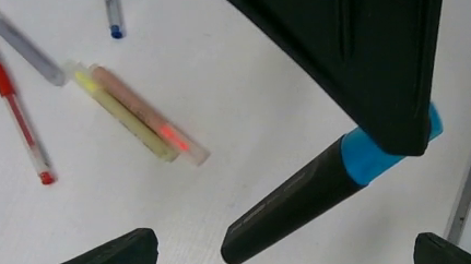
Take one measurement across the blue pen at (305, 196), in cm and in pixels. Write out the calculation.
Actual size ≈ 1.9 cm
Opposite edges: (291, 176), (318, 214)
Size in the image = √((318 - 291)² + (214 - 176)²) = 47 px
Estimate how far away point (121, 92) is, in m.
0.327
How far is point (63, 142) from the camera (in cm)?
32.8
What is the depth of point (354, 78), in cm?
12.1
